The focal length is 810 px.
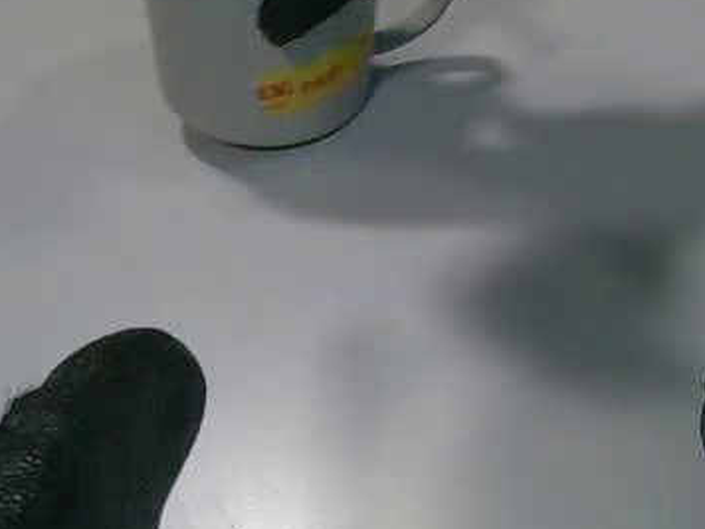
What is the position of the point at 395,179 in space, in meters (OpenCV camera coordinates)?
(0.015, -0.029, 0.281)

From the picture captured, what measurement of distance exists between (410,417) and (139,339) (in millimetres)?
141

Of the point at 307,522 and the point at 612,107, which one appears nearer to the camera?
the point at 307,522

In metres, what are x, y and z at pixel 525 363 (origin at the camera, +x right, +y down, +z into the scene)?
(0.050, 0.029, 0.231)

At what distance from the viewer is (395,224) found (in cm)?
26.7

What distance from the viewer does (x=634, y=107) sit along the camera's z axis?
0.303 meters

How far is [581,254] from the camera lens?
0.258 metres

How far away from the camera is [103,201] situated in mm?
279

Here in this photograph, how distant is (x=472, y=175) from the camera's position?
0.282 meters

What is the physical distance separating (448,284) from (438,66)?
4.33 inches

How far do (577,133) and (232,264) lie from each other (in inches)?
5.27

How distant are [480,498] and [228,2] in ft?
0.518

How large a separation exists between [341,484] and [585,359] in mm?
79

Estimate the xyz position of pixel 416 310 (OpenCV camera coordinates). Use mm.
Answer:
(20, 14, 245)

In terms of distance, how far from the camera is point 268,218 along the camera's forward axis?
27.0 cm

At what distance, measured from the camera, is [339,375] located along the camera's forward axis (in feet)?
0.761

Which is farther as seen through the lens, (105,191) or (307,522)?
(105,191)

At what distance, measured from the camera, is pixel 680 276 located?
0.820 ft

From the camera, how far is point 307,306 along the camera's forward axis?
0.248 metres

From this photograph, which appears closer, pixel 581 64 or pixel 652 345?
pixel 652 345
